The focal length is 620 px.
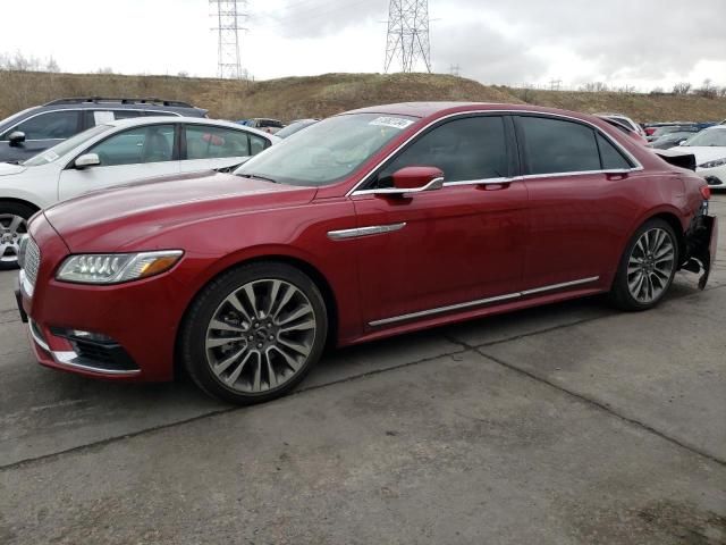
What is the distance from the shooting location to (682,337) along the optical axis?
4.43 metres

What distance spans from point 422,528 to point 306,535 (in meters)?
0.43

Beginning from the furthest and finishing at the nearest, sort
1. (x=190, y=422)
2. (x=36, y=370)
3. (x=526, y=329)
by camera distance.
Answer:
(x=526, y=329), (x=36, y=370), (x=190, y=422)

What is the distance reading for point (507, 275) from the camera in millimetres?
4125

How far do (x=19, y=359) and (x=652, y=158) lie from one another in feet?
15.7

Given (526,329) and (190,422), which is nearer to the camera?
(190,422)

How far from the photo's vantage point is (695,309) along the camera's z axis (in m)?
5.08

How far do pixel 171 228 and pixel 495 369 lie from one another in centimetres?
206

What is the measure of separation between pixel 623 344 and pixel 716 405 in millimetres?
929

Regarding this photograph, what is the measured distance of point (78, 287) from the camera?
2.93 meters

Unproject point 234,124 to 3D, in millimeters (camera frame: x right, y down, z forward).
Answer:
(-1553, -1786, 7535)

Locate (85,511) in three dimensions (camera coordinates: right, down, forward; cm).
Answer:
(-108, 93, 243)

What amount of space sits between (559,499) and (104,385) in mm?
2474

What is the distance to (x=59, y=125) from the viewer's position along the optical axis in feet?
27.0

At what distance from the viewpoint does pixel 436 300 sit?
385cm

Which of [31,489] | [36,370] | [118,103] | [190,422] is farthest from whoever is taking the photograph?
[118,103]

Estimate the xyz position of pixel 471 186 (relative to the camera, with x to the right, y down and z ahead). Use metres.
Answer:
(0.68, -0.54, 3.92)

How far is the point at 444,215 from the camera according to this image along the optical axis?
374 centimetres

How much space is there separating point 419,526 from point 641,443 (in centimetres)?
129

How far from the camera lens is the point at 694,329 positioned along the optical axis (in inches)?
181

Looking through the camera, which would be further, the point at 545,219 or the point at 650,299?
the point at 650,299

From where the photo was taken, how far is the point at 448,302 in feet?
12.8

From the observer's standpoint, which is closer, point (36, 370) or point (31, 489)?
point (31, 489)
